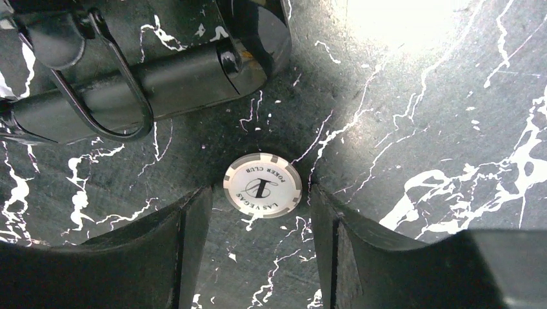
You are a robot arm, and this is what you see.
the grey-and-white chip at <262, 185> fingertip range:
5 mm.
